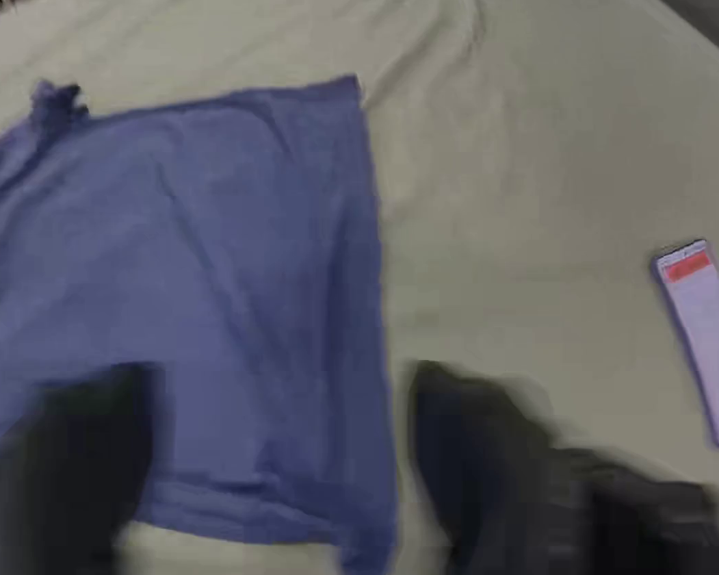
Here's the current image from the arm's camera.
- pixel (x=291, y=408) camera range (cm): 23.4
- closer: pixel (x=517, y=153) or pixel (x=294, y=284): pixel (x=294, y=284)
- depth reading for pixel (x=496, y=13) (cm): 44.1
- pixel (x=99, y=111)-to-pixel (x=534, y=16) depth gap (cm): 5.8
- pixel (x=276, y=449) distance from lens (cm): 22.3
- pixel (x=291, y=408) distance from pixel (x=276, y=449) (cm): 2.7
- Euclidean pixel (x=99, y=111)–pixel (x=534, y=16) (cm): 62.6
